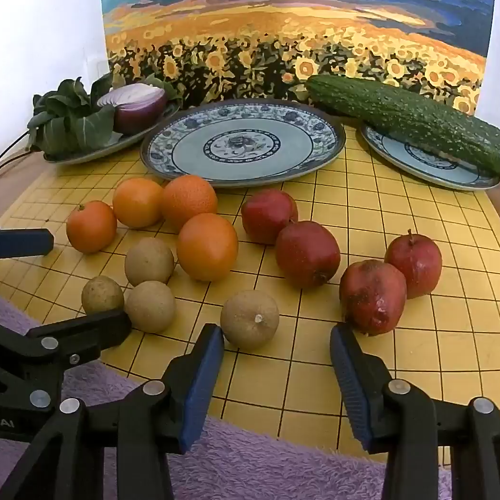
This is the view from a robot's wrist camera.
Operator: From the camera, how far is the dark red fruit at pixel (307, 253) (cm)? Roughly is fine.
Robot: 13 cm
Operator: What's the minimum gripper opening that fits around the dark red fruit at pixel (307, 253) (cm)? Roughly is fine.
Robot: 3 cm
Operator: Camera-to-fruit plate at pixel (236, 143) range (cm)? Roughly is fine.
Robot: 25 cm
